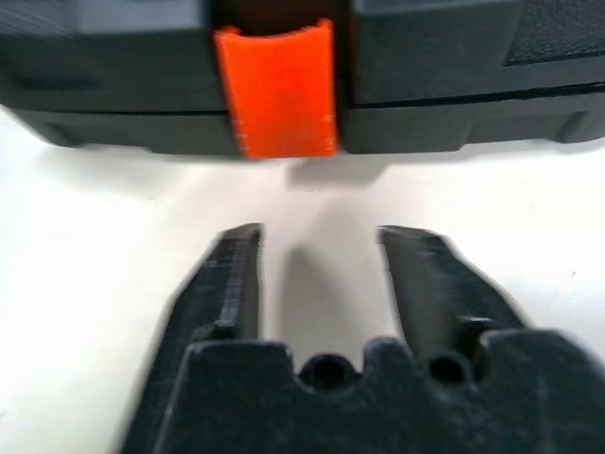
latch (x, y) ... column 278, row 87
